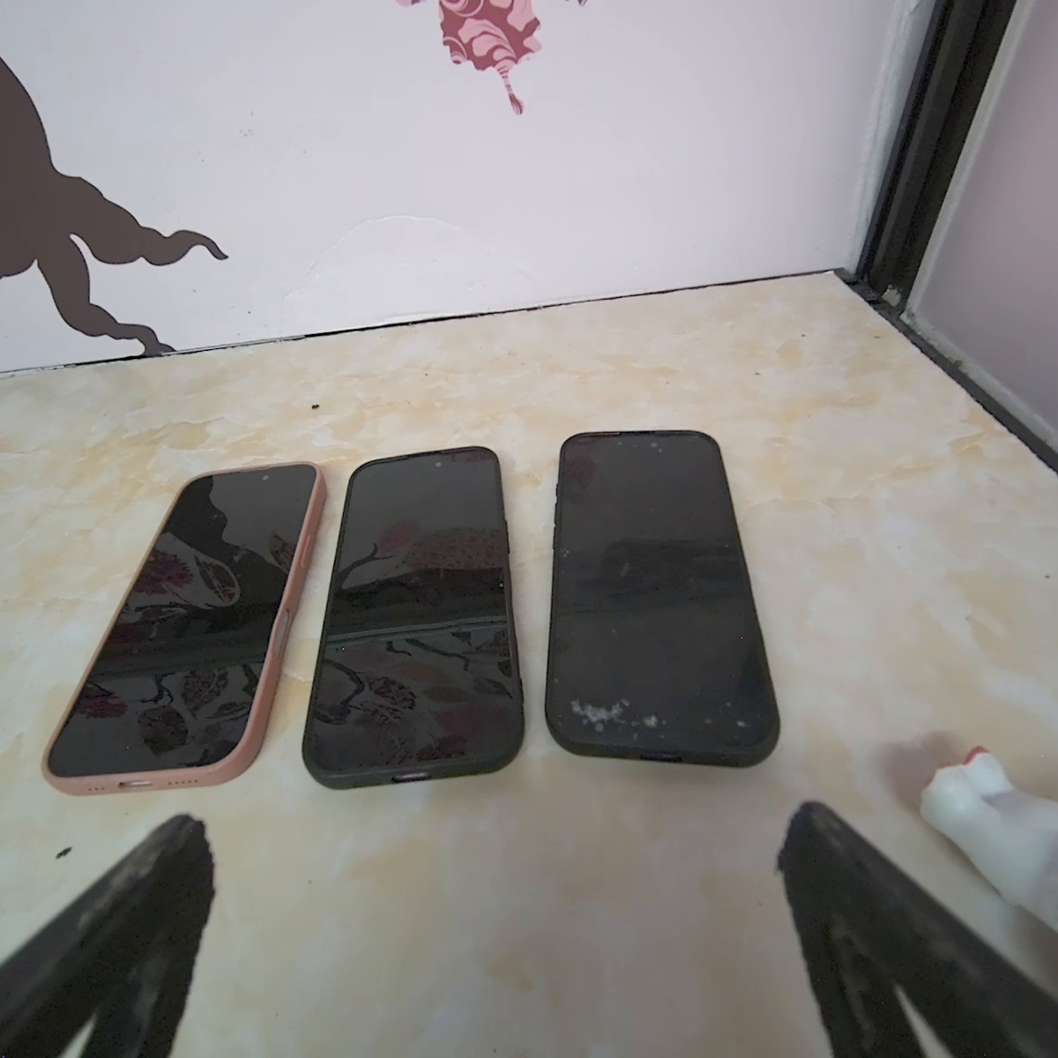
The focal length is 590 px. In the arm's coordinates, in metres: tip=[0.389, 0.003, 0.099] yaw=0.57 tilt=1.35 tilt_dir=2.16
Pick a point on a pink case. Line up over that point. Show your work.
Pink case: pixel (275, 657)
Where the gripper would land: (523, 1000)
Gap right in the picture: about -0.088 m
Gap up in the picture: about 0.098 m
Picture right, in the arm's axes = (cos(yaw), sin(yaw)) = (cos(0.57), sin(0.57)) = (0.842, 0.540)
Picture up, in the arm's axes = (-sin(yaw), cos(yaw)) = (-0.540, 0.842)
Move = gap right * picture right + gap up * picture up = -0.088 * (0.842, 0.540) + 0.098 * (-0.540, 0.842) = (-0.127, 0.035) m
Target = tip + move = (0.389, 0.003) + (-0.127, 0.035) = (0.262, 0.038) m
Distance to move = sqrt((-0.127)^2 + 0.035^2) = 0.132 m
Lined up before the move (within 0.02 m)? 0.132 >= 0.02, so no
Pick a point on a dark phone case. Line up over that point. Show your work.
Dark phone case: pixel (659, 593)
Where the gripper would land: (523, 1000)
Gap right in the picture: about 0.057 m
Gap up in the picture: about 0.112 m
Picture right, in the arm's axes = (cos(yaw), sin(yaw)) = (cos(0.57), sin(0.57)) = (0.842, 0.540)
Picture up, in the arm's axes = (-sin(yaw), cos(yaw)) = (-0.540, 0.842)
Move = gap right * picture right + gap up * picture up = 0.057 * (0.842, 0.540) + 0.112 * (-0.540, 0.842) = (-0.012, 0.125) m
Target = tip + move = (0.389, 0.003) + (-0.012, 0.125) = (0.377, 0.128) m
Distance to move = sqrt((-0.012)^2 + 0.125^2) = 0.126 m
Lined up before the move (within 0.02 m)? 0.126 >= 0.02, so no
